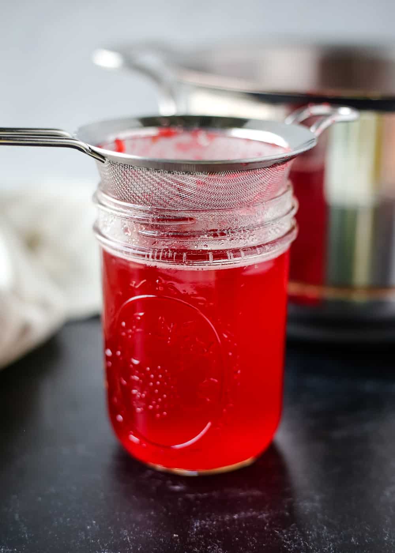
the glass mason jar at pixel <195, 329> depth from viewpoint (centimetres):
42.4
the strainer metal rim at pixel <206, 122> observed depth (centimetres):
46.5
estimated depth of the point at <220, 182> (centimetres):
40.5
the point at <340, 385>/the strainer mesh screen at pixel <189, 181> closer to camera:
strainer mesh screen at pixel <189, 181>
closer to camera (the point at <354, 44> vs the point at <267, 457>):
point at <267, 457>
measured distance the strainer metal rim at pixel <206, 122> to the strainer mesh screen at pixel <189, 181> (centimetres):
7.1
